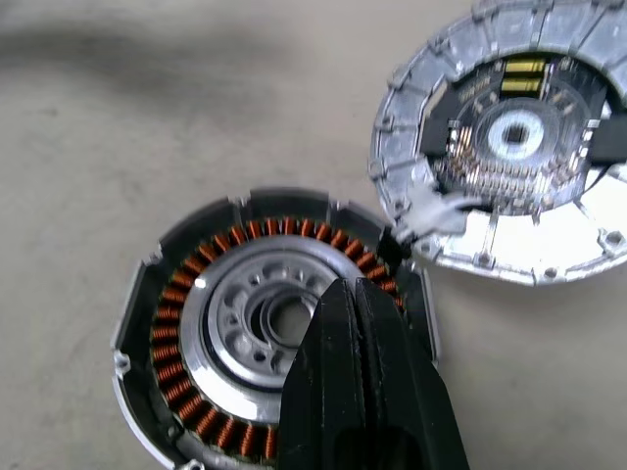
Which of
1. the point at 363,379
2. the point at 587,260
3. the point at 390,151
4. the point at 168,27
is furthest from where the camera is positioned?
the point at 168,27

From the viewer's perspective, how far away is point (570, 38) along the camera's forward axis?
108 millimetres

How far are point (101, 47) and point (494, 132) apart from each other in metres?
0.236

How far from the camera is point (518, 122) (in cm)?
11.4

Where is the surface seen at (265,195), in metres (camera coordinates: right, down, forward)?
(-0.015, -0.014, 0.133)

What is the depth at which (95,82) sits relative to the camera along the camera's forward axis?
214 mm

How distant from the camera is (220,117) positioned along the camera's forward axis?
7.74 inches

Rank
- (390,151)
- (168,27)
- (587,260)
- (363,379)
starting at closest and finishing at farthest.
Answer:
1. (363,379)
2. (587,260)
3. (390,151)
4. (168,27)

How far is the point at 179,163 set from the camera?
6.92 inches

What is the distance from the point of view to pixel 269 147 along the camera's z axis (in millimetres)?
182

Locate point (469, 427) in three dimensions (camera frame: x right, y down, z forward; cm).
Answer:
(4.6, 5.5, 11.0)

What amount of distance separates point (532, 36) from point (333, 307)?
10.0cm

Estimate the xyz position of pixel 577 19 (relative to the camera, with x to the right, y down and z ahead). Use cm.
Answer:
(7.5, -6.1, 10.7)

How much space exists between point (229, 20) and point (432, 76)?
19.1cm

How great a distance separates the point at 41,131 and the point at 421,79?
0.179 metres

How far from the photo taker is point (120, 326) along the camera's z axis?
0.362 feet

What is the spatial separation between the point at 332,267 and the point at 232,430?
5.4cm

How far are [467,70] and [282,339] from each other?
0.101m

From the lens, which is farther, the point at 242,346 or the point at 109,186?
the point at 109,186

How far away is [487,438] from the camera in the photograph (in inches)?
4.23

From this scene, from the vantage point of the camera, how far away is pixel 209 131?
0.189 m

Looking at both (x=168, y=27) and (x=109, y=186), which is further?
(x=168, y=27)

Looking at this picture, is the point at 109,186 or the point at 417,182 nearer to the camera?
the point at 417,182
